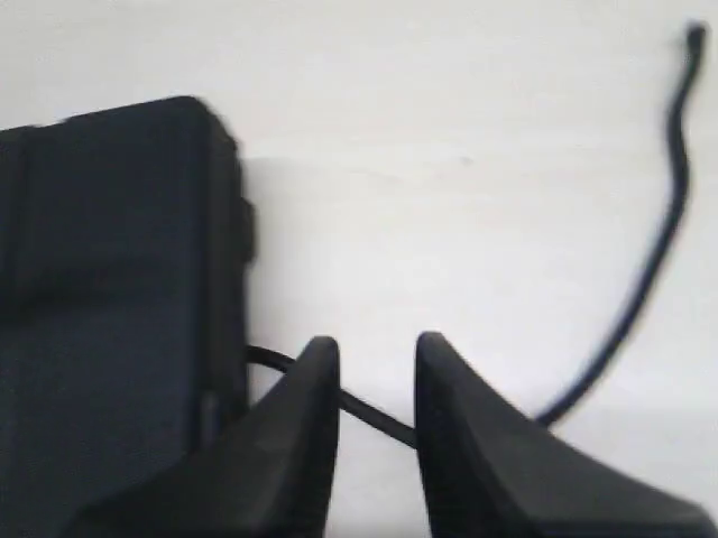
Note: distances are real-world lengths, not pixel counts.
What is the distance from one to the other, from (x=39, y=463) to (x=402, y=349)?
14.0cm

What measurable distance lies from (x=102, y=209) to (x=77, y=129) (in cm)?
4.0

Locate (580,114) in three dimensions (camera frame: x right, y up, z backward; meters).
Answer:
(0.112, 0.066, -0.280)

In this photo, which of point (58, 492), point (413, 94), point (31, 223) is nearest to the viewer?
point (58, 492)

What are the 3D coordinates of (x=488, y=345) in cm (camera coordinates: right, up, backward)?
(5.6, -4.3, -23.9)

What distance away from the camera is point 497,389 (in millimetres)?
232

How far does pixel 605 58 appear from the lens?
29.3cm

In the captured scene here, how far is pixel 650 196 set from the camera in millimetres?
258

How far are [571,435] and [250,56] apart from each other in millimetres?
254

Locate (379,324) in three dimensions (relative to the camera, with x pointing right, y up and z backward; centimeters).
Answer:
(1.0, -3.5, -24.8)

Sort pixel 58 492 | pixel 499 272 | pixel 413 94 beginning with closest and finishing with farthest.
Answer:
pixel 58 492 < pixel 499 272 < pixel 413 94

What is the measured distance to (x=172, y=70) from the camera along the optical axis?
1.047ft

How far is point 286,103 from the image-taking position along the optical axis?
302mm

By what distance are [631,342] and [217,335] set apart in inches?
6.63

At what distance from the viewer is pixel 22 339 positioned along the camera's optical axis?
0.197 meters

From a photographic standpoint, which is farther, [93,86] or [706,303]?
[93,86]

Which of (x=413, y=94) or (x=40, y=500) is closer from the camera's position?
(x=40, y=500)

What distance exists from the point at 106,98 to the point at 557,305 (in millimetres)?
264

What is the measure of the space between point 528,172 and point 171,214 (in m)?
0.167

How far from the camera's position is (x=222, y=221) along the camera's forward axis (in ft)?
0.730

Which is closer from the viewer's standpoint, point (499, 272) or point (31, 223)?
point (31, 223)

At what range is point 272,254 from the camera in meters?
0.267

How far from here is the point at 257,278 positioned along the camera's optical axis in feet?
0.864
